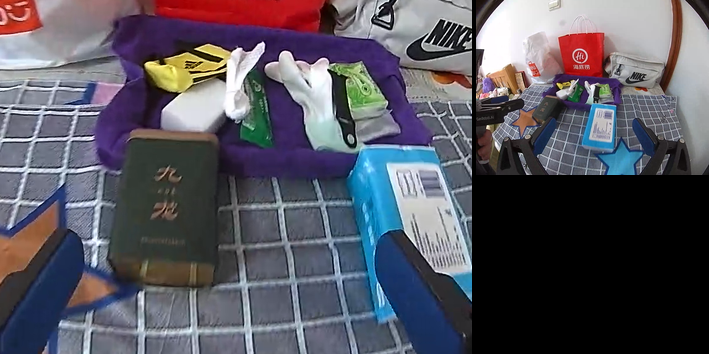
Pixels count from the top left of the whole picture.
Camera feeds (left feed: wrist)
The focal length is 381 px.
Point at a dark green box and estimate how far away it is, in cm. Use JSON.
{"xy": [168, 212], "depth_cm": 26.9}
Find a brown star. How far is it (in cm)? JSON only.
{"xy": [14, 256], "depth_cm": 28.3}
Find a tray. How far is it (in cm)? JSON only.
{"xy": [244, 159], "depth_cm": 35.0}
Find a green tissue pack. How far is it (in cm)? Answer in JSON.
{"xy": [363, 91], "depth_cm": 41.3}
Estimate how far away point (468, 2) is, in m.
0.464
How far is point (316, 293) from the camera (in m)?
0.298
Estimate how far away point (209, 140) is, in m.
0.321
